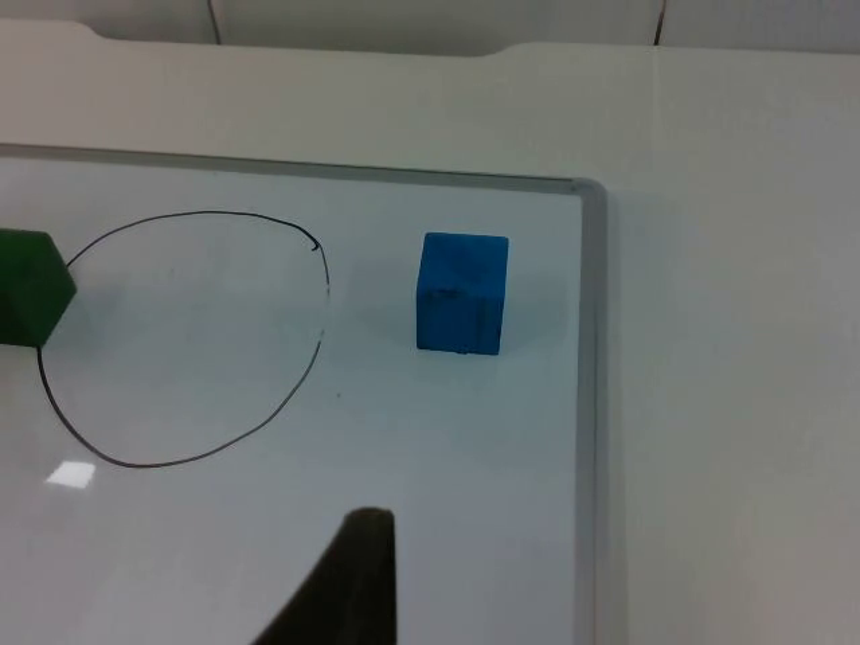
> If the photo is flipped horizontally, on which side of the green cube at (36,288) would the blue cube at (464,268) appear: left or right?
left
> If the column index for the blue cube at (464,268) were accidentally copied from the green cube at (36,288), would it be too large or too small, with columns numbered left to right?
too small
